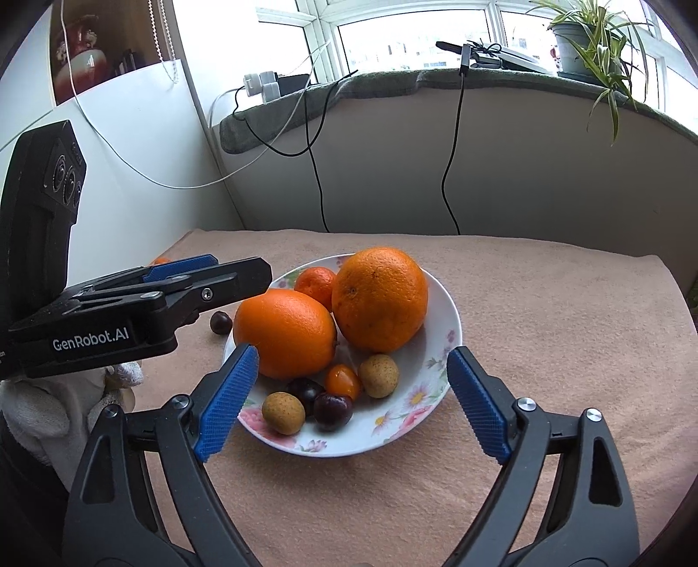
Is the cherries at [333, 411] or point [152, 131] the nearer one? cherries at [333, 411]
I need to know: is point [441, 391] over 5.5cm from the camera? Yes.
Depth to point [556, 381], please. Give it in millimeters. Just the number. 140
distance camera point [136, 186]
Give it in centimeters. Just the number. 36.4
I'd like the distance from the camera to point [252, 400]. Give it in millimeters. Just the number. 165
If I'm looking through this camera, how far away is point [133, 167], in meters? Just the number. 0.345
